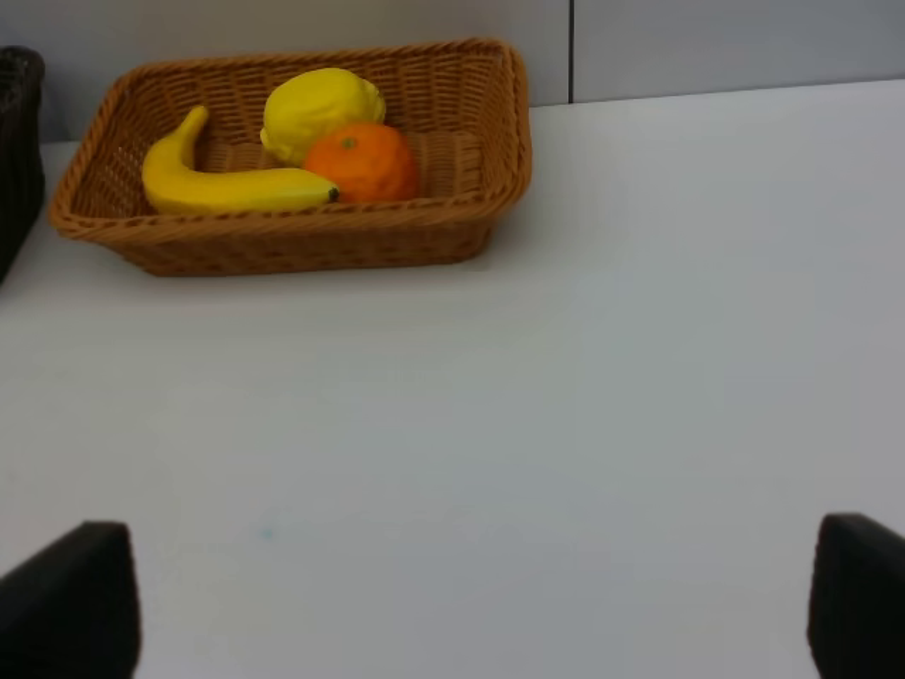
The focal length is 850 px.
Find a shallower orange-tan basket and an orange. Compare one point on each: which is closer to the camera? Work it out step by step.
Shallower orange-tan basket: at (481, 157), depth ≈ 61.2 cm
Orange: at (365, 161), depth ≈ 53.0 cm
Depths: 53.0 < 61.2
Answer: orange
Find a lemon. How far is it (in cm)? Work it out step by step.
Position in the image: (323, 115)
Edge pixels: (261, 139), (370, 82)
Apparent span = √((370 - 261)² + (139 - 82)²) = 123 px
Physical span ≈ 8.5 cm
Depth = focal length × physical span / apparent span = 850 × 8.5 / 123 = 58.7 cm
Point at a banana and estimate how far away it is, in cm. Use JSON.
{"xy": [228, 186], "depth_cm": 54.1}
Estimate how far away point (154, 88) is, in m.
0.64
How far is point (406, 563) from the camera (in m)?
0.42
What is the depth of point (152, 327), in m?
0.55
